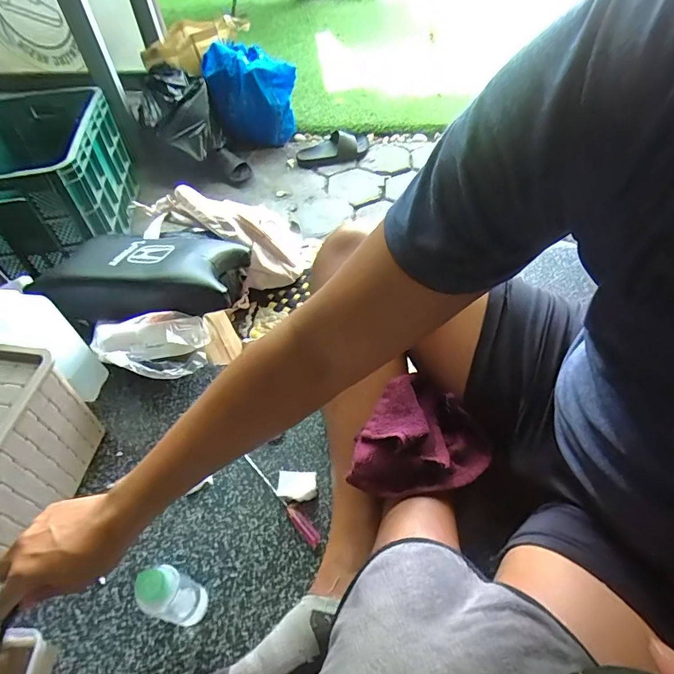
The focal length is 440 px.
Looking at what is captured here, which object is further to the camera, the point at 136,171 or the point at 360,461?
the point at 136,171

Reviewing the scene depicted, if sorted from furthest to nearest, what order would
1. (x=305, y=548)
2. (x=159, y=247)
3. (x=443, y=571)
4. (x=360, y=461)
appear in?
(x=159, y=247) → (x=305, y=548) → (x=360, y=461) → (x=443, y=571)

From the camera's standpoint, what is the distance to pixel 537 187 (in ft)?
0.789

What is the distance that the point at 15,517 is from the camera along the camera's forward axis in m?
0.503

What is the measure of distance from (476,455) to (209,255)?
1.812 ft

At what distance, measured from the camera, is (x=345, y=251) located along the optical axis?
580 mm

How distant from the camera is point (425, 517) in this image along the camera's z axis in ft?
1.496

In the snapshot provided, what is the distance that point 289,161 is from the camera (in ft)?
5.341

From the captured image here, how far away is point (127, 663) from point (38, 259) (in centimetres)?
104.2

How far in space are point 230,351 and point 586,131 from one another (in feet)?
2.472

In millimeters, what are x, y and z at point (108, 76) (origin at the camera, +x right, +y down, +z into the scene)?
(-775, -882, 1474)

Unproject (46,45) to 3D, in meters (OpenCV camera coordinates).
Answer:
(-1.114, -1.118, 1.670)

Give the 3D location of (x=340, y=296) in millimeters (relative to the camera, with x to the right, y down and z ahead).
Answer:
(3, -36, 377)

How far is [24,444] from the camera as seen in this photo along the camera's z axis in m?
0.505

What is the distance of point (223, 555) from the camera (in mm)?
552

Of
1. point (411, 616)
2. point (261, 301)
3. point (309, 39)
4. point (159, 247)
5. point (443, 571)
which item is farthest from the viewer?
point (309, 39)

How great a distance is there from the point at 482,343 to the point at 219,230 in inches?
24.94

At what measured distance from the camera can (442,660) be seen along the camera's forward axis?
286 mm

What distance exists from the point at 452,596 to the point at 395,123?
5.800ft

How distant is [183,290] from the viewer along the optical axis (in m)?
0.689

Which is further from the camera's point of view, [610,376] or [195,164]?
[195,164]

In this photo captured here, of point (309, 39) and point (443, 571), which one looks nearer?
point (443, 571)

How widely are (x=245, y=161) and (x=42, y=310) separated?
1180mm
